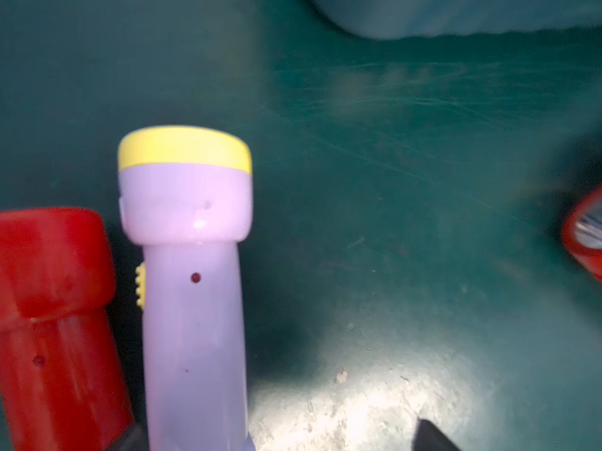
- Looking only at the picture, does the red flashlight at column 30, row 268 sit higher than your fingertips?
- Yes
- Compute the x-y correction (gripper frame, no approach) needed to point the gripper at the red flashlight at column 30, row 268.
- 7.6 cm to the left, 3.9 cm up
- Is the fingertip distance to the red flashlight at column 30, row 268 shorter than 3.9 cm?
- No
